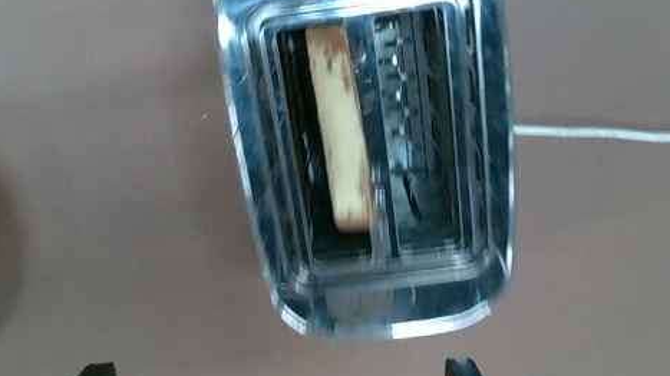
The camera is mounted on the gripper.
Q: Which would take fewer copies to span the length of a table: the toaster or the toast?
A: the toaster
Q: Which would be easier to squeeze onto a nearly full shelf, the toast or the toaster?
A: the toast
